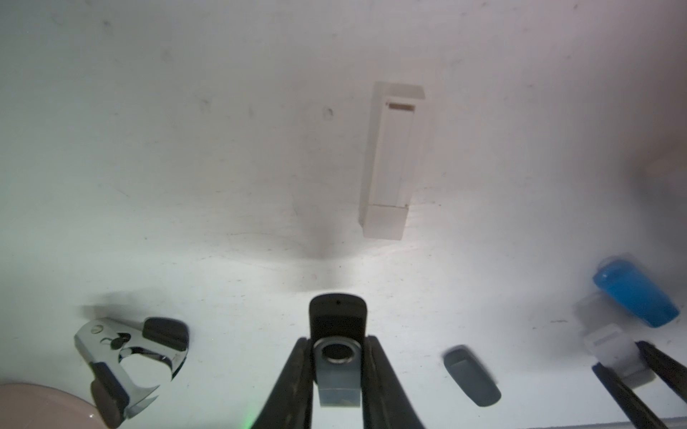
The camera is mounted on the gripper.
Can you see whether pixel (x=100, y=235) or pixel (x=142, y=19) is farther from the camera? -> pixel (x=100, y=235)
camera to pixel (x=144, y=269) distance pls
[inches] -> 4.9 in
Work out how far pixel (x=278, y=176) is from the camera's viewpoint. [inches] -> 4.1 in
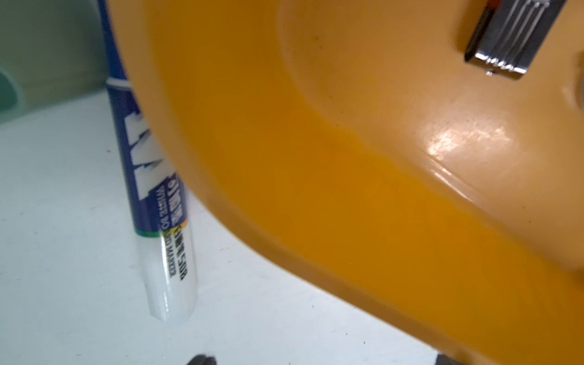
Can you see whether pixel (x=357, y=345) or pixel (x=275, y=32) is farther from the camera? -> pixel (x=357, y=345)
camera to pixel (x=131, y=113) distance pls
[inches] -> 4.2 in
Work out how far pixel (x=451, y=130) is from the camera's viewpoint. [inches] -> 4.3 in
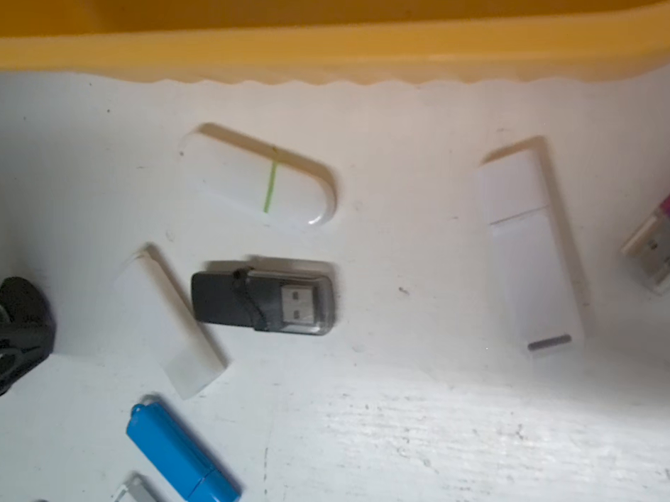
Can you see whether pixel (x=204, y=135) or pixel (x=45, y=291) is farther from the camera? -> pixel (x=45, y=291)
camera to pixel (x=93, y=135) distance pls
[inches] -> 8.3 in
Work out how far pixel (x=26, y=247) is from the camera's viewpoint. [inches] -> 9.1 in
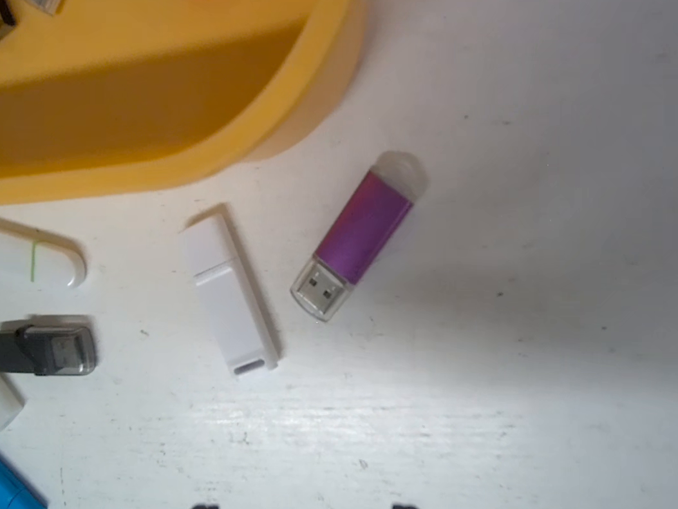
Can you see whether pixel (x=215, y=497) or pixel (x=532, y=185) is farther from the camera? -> pixel (x=215, y=497)
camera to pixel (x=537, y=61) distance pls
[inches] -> 5.2 in
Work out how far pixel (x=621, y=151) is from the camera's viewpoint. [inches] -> 5.2 in
